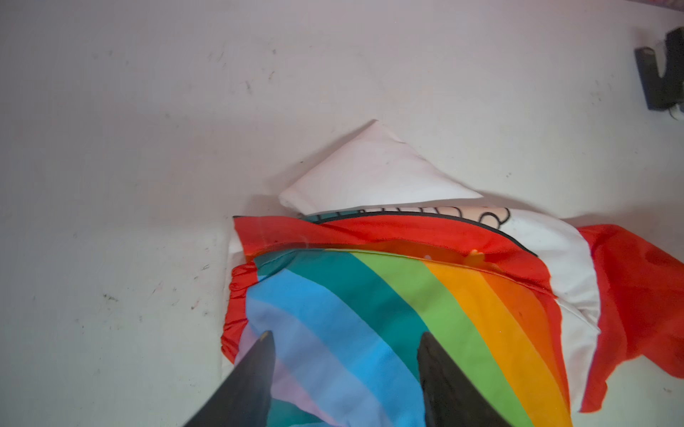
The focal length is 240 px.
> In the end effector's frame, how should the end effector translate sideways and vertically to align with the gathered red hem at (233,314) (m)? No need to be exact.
Shift 0.09 m left and 0.08 m down.
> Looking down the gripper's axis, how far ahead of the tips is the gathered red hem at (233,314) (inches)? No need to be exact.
It's 3 in.
